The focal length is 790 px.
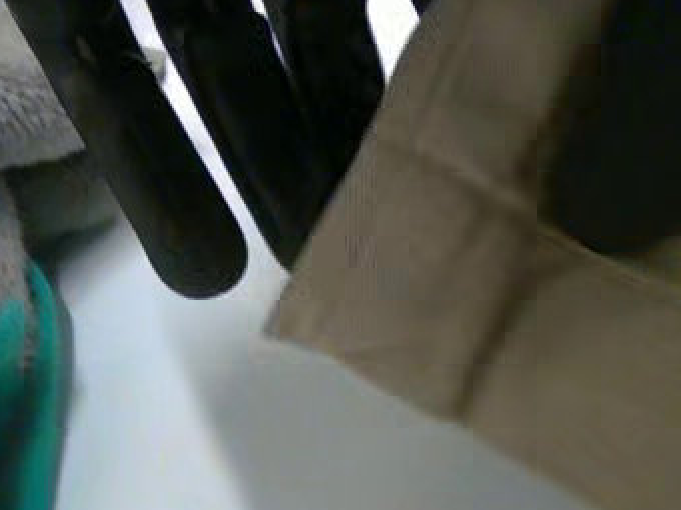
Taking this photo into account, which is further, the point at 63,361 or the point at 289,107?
the point at 63,361

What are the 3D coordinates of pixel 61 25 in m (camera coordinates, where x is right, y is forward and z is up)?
(-0.042, 0.125, 0.035)

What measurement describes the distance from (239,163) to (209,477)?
67mm

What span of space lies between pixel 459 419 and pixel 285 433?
0.04 metres

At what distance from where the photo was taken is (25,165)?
241 millimetres

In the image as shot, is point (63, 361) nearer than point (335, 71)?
No

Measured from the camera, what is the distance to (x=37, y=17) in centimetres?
12.4

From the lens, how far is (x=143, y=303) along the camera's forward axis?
0.730ft

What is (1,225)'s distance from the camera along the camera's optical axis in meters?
0.23

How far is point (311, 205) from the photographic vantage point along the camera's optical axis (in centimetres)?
13.6

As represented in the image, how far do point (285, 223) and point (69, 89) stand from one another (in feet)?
0.13

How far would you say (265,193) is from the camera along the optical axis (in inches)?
5.36

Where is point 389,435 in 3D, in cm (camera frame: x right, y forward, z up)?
(0.9, 14.9, -3.4)

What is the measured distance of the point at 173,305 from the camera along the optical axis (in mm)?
215

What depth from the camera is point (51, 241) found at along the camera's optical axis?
0.869 feet

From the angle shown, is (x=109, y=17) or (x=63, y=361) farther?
(x=63, y=361)

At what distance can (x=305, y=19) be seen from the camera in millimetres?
142

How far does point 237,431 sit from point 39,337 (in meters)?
0.07

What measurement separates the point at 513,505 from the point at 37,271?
160mm

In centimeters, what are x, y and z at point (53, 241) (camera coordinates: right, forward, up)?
(-9.3, 26.5, 0.4)

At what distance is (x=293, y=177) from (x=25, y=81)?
103 mm
